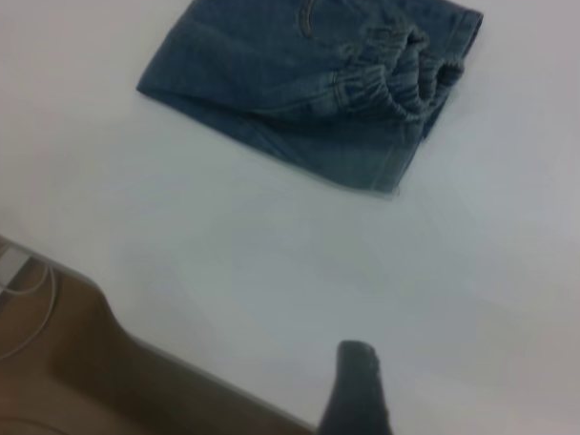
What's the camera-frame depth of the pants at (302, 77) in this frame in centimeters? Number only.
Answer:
50.7
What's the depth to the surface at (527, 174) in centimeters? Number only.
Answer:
51.6
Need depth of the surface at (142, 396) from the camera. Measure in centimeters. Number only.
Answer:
124.8
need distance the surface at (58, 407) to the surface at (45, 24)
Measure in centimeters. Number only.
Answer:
91.2
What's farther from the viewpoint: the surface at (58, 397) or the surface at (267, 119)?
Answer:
surface at (58, 397)
